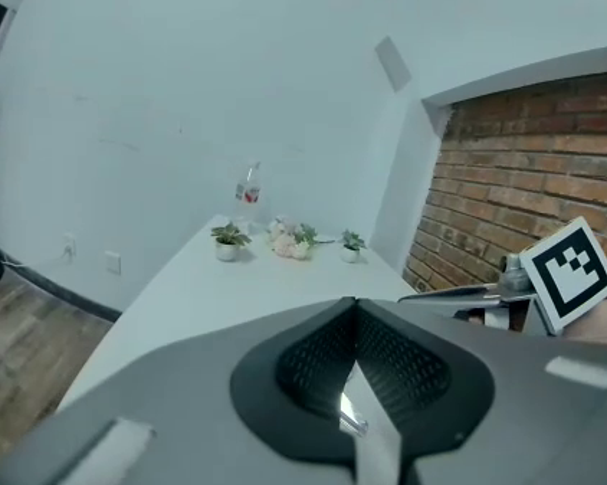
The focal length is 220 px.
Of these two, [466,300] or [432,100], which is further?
[432,100]

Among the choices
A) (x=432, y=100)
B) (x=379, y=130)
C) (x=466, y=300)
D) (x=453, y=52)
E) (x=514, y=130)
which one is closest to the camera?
(x=466, y=300)

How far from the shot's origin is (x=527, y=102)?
1.088ft

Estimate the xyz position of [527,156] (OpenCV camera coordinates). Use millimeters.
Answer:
(606, -213, 363)

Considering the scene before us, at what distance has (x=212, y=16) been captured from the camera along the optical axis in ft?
1.957

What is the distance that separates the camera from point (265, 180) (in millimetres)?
861

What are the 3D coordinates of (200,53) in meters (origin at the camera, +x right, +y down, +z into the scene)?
(-0.461, -0.710, 0.659)

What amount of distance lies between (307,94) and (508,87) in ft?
2.418

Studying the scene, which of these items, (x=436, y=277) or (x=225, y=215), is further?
(x=225, y=215)

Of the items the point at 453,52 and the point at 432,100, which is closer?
the point at 453,52

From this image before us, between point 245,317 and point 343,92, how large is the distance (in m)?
0.875

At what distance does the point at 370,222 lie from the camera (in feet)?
2.821

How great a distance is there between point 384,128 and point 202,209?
84.3cm

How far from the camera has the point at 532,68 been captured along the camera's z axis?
8.77 inches

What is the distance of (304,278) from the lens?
52.1 cm

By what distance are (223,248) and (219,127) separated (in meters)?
0.559

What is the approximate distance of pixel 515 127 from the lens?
386mm

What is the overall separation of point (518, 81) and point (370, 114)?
595 millimetres

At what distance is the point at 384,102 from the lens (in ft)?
2.554

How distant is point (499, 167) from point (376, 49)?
0.742 meters

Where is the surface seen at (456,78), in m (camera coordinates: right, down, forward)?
(0.485, -0.531, 0.461)

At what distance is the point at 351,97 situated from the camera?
76.5 cm

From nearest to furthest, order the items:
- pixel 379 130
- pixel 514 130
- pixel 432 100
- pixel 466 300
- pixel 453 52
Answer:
pixel 466 300 < pixel 514 130 < pixel 453 52 < pixel 432 100 < pixel 379 130
